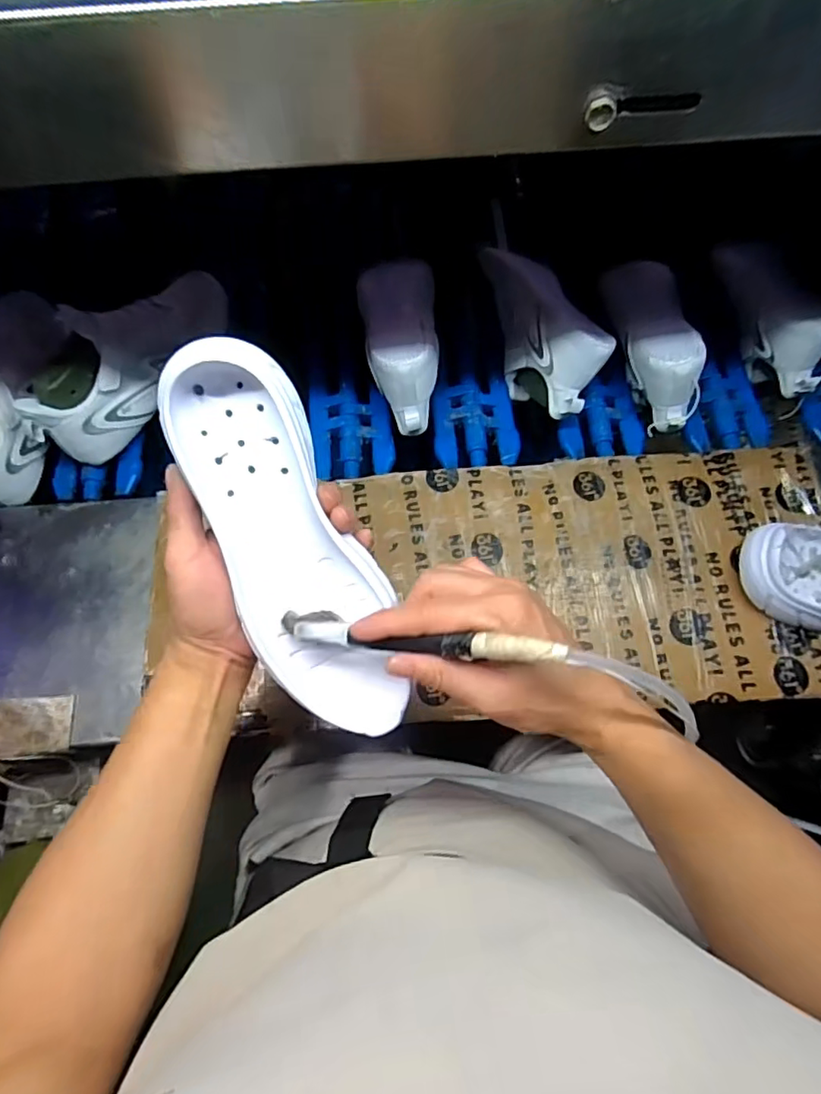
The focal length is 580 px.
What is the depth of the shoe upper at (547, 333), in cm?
64.7
